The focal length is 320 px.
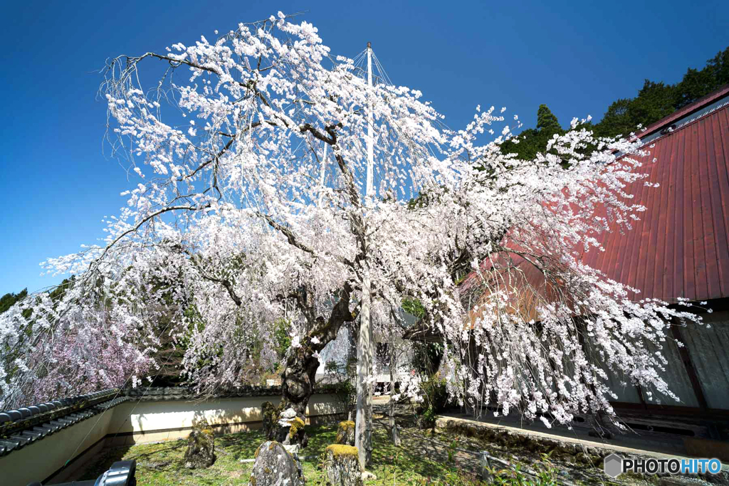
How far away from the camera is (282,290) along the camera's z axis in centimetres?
786

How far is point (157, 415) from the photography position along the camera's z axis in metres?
8.09

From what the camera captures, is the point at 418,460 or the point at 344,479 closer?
the point at 344,479

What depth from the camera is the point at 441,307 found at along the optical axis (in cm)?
627

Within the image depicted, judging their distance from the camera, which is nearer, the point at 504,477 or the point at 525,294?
the point at 504,477

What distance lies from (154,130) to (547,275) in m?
7.43

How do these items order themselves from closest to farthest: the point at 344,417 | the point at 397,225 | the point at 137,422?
the point at 397,225, the point at 137,422, the point at 344,417

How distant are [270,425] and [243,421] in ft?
5.77

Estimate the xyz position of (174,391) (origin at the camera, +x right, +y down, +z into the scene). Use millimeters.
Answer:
(-5009, 3895, 8312)

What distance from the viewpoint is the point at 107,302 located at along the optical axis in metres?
6.95

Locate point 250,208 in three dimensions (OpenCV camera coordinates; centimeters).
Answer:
(-166, -51, 462)

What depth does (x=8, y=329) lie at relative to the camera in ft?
16.9

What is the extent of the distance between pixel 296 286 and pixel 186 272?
9.74 feet

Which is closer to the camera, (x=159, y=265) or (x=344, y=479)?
(x=344, y=479)

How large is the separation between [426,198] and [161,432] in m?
8.88

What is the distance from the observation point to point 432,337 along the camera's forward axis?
7.70 metres

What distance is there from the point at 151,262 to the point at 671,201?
11995 mm

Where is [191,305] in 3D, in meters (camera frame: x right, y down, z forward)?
(-5.32, 1.93, 9.73)

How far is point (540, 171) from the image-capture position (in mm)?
6480

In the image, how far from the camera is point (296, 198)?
543cm

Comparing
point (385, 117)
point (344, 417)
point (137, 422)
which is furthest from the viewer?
point (344, 417)

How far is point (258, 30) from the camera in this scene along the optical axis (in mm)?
4656

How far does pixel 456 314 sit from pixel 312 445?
4.95 m
